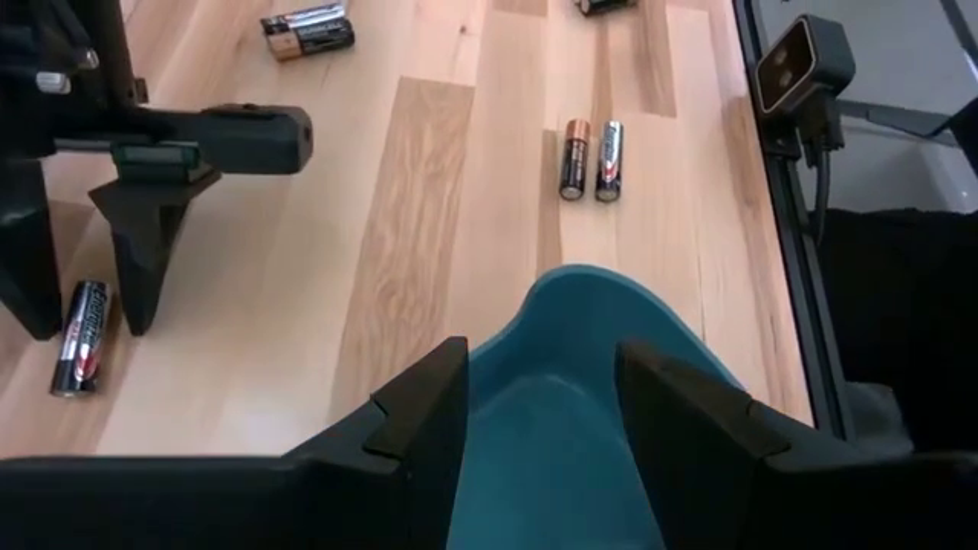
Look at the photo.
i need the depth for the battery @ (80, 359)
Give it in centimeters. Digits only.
21.0

